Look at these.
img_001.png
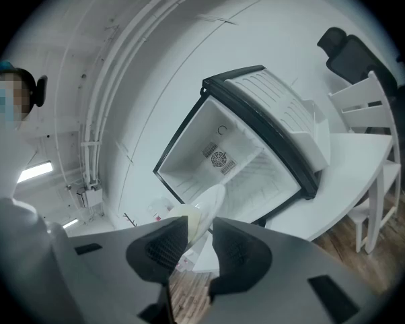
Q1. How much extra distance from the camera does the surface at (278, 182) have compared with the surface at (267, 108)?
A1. approx. 13.1 cm

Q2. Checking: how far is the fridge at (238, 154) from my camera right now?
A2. approx. 49.7 cm

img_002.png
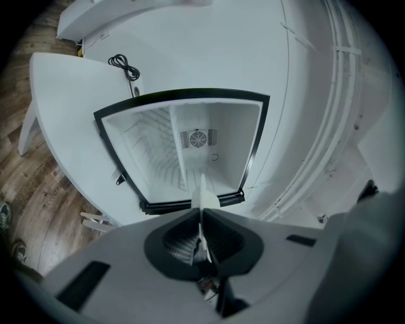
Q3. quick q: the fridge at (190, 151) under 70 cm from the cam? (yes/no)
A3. yes

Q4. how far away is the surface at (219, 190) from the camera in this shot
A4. approx. 43.3 cm

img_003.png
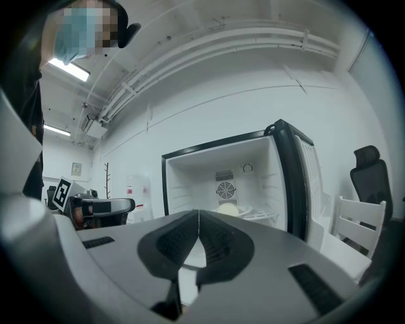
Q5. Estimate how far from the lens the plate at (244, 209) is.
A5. approx. 37.4 cm

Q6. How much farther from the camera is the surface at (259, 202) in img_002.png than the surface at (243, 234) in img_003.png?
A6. 225.1 cm

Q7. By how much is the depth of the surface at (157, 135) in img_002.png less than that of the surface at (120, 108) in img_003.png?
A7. 113.3 cm

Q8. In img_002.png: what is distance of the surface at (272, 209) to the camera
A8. approx. 180.2 cm

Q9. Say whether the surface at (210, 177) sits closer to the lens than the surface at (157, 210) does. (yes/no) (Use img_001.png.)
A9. yes

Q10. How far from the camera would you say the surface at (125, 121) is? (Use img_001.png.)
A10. approx. 140.2 cm

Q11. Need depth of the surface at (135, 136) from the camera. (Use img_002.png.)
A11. approx. 30.6 cm

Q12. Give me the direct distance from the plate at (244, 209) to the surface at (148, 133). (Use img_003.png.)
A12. approx. 167.0 cm

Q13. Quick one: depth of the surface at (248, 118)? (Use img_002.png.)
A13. approx. 26.3 cm

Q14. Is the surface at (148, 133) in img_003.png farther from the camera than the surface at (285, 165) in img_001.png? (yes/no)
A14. yes

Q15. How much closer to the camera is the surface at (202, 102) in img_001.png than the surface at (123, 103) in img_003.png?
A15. 113.9 cm

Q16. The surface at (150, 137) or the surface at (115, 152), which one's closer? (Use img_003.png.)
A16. the surface at (150, 137)

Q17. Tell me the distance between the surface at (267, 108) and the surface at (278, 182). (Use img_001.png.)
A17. approx. 29.1 cm

